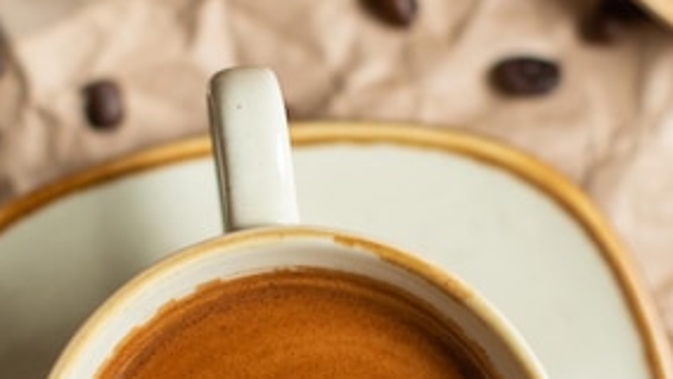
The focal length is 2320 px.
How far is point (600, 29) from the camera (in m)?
0.459
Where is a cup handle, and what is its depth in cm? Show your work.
Pixel: (252, 148)
Opposite edges: (240, 67), (261, 223)
Size in the image = √((261 - 240)² + (223 - 67)²) = 157 px
Real size ≈ 2.5 cm
Depth = focal length · real size / size in the image = 2320 · 2.5 / 157 = 36.9 cm
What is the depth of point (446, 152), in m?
0.426
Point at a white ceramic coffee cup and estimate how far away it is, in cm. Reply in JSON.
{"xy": [273, 252], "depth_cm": 37.5}
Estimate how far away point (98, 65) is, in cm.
45.9
